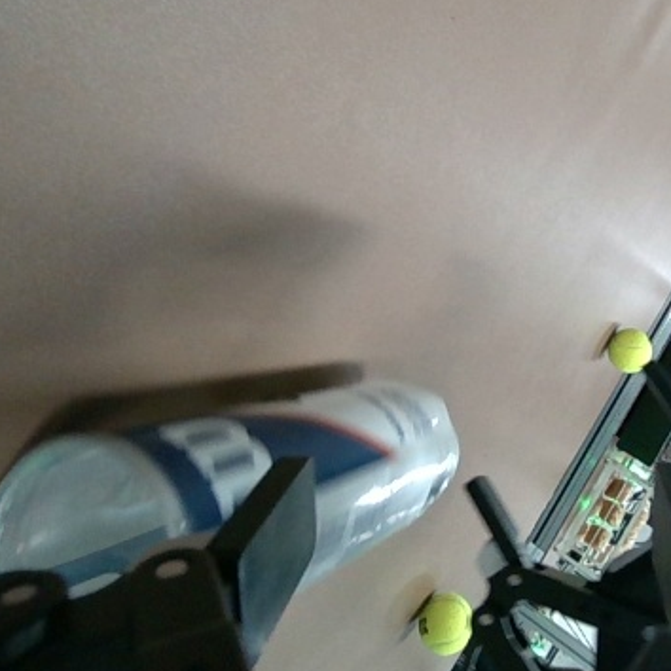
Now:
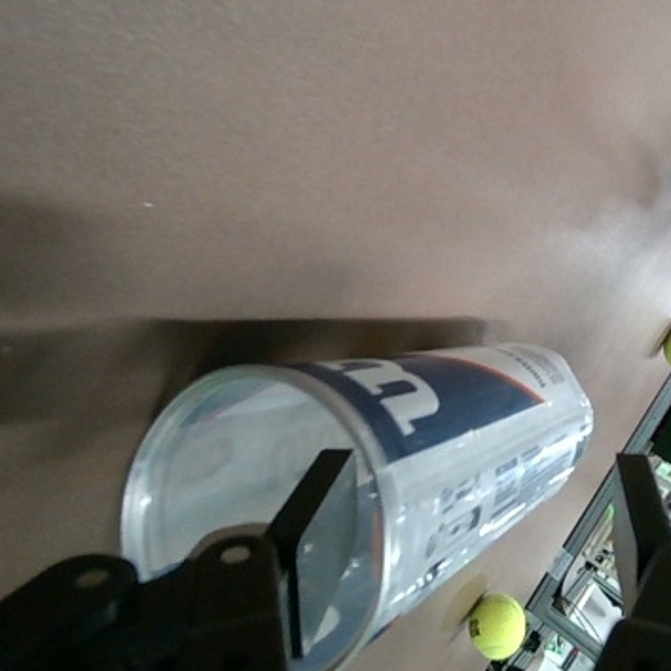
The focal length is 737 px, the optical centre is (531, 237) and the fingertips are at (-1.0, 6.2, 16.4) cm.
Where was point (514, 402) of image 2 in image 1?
[356, 457]
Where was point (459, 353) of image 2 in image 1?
[318, 403]
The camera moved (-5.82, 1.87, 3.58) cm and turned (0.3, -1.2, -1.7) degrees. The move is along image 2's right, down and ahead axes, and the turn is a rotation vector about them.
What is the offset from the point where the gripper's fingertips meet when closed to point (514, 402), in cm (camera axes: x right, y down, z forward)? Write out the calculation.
Match in image 1: (356, 457)
Lens distortion: small
With the camera's turn undone = (356, 457) rotated by (-0.3, 1.2, 1.7) degrees = (365, 455)
Disparity in x = 365 − 514 = -149 px
Pixels from centre = 365 − 531 = -166 px
Depth = (focal length × move right − pixels from centre × move ahead) ÷ disparity = (737 × (-5.82) − (-166) × 3.58) ÷ (-149) = (-4289.34 − (-594.28)) ÷ (-149) = -3695.06 ÷ (-149) = 24.8 cm
Right of the camera = (x − centre x) × depth ÷ focal length = (514 − 531) × 24.8 ÷ 737 = -0.6 cm
Down from the camera = (y − centre y) × depth ÷ focal length = (402 − 237) × 24.8 ÷ 737 = 5.6 cm
Offset = (right, down, depth) − fingertips = (-0.6, 5.6, 24.8) − (-1.0, 6.2, 16.4) = (0.4, -0.6, 8.4) cm
Between the fingers? no
